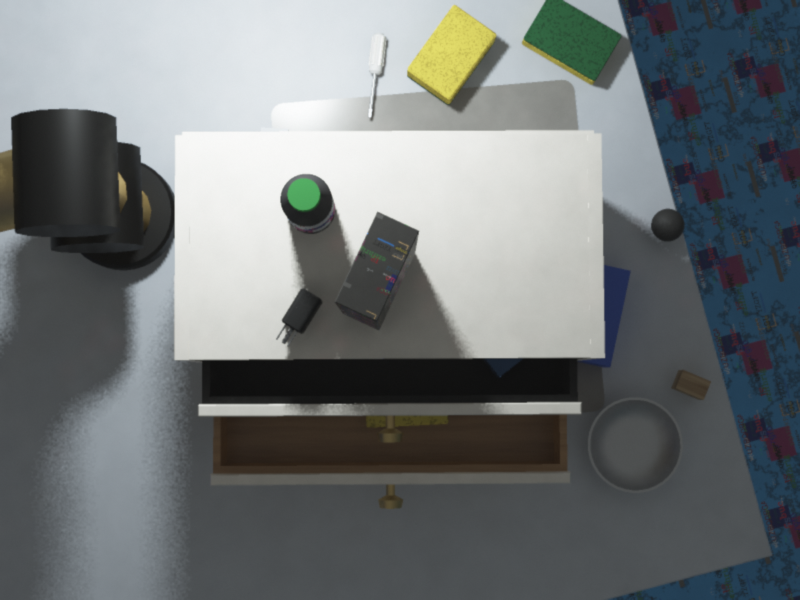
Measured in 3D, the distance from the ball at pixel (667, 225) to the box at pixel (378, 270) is 2ft.
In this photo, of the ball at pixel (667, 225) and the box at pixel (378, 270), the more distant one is the ball.
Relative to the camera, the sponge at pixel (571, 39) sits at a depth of 5ft.
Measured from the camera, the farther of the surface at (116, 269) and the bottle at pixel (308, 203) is the surface at (116, 269).
